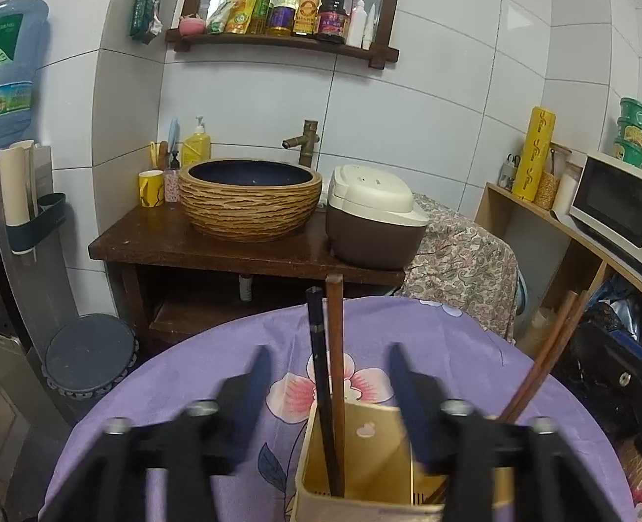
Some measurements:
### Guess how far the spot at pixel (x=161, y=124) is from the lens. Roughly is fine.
I'd say 875 mm.

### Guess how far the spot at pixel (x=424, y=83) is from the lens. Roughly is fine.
I'd say 888 mm.

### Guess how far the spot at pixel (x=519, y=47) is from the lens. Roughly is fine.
I'd say 793 mm.

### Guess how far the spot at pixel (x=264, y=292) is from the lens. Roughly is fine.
I'd say 978 mm.

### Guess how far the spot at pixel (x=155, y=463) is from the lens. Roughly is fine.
I'd say 61 mm.

